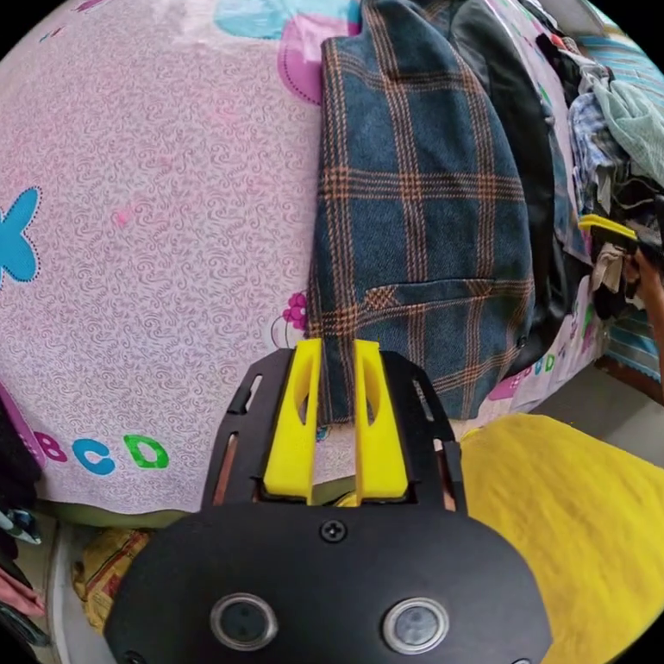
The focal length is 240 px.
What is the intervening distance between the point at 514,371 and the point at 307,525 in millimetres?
375

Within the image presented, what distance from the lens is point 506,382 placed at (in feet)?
1.071

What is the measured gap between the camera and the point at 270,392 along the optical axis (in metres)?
0.089

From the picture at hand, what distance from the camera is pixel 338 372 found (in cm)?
20.0

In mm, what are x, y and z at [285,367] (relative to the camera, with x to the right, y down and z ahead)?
(-20, 15, 102)

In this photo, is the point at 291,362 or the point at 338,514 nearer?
the point at 338,514

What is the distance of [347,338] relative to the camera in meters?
0.191

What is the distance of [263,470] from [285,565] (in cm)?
3.0

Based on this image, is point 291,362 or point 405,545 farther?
point 291,362

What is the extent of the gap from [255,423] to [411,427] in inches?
2.11

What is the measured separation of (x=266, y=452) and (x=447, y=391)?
242 millimetres

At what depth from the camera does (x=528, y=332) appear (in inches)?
9.90

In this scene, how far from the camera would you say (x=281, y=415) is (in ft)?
0.265

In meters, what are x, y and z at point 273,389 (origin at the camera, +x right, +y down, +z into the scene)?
(-0.023, 0.022, 0.091)

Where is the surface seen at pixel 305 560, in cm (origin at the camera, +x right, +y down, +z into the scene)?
(-0.5, 4.8, 3.7)

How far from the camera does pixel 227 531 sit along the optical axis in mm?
41

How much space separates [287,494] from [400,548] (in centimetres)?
3.4

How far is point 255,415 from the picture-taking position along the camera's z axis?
80mm

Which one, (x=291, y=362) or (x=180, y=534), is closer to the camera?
(x=180, y=534)

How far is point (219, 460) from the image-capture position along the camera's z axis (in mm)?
65
